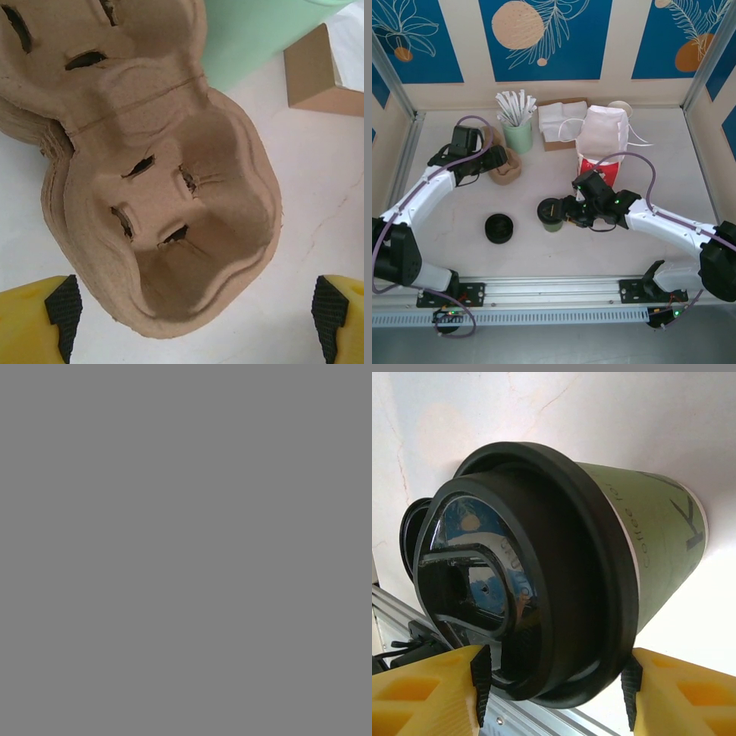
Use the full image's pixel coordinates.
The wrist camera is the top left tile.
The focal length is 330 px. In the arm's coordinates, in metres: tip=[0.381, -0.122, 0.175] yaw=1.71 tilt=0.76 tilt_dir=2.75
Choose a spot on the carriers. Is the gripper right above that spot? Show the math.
Carriers: pixel (173, 229)
Going straight down, the gripper lands at: (143, 273)
Gap right in the image ≈ 0.031 m
Gap up in the image ≈ 0.019 m
Image right, in the arm's axes = (cos(yaw), sin(yaw)) = (cos(1.71), sin(1.71)) = (-0.139, 0.990)
Image up, in the arm's axes = (-sin(yaw), cos(yaw)) = (-0.990, -0.139)
Move = gap right × image right + gap up × image up = 0.031 × (-0.139, 0.990) + 0.019 × (-0.990, -0.139) = (-0.023, 0.028) m
Goal = tip + move = (0.381, -0.122) + (-0.023, 0.028) = (0.358, -0.094) m
Length of the move = √((-0.023)² + 0.028²) = 0.036 m
Lined up (within 0.02 m)? 0.036 ≥ 0.02, so no
